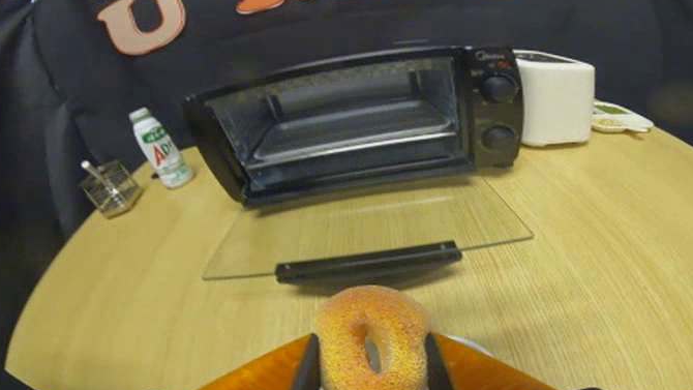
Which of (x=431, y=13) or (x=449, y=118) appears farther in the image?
(x=431, y=13)

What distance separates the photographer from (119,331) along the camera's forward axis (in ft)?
0.879

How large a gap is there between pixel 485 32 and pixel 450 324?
84.5 centimetres

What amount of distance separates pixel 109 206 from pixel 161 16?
0.685 m

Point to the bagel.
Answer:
[370, 348]

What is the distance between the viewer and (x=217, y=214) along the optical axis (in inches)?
17.41

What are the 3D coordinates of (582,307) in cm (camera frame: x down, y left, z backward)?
(9.4, -17.7, -19.5)

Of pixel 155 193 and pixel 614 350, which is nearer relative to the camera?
pixel 614 350

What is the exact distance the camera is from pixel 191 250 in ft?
1.230

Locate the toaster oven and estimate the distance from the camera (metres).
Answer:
[357, 118], 0.468 metres

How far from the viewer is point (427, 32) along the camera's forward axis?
765 mm

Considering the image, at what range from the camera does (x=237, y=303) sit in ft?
0.926

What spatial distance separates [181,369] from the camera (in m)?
0.219

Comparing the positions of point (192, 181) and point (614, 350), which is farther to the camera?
point (192, 181)

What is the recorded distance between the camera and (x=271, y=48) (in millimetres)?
831

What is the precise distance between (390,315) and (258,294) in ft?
0.618

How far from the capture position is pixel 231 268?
12.93 inches

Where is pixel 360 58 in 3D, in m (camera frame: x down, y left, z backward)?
(-0.156, -0.011, -0.312)

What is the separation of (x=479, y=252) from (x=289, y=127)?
33.6 centimetres
